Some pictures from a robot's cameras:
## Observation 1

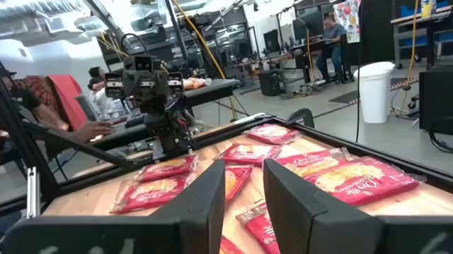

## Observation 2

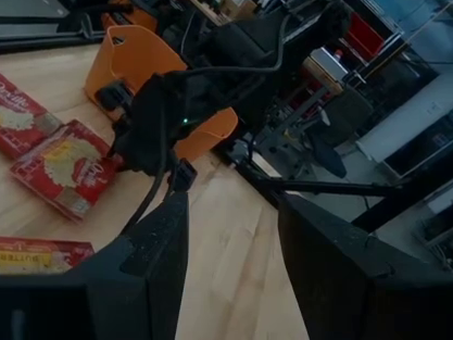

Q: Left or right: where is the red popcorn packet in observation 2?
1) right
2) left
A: 2) left
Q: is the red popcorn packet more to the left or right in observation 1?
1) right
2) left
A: 1) right
